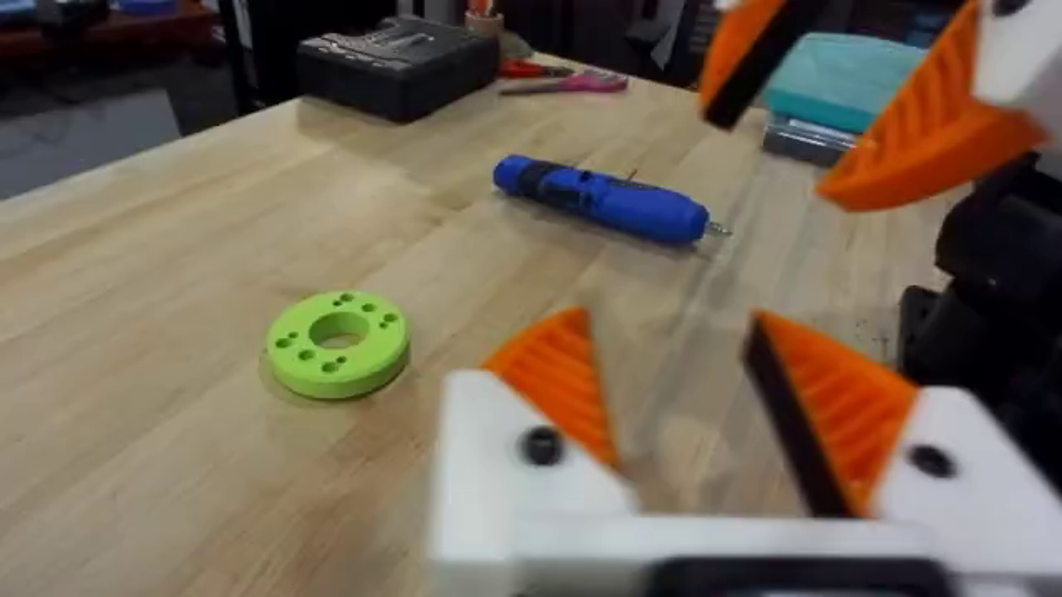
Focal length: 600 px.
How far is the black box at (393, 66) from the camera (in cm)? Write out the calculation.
Actual size ≈ 23.4 cm
Opposite edges: (299, 46), (482, 86)
Apparent size = √((482 - 299)² + (86 - 46)²) = 187 px
Distance from the camera = focal length · actual size / apparent size = 600 · 23.4 / 187 = 75.1 cm
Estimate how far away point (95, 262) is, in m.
0.46
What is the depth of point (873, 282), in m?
0.54
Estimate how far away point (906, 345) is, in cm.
42.7
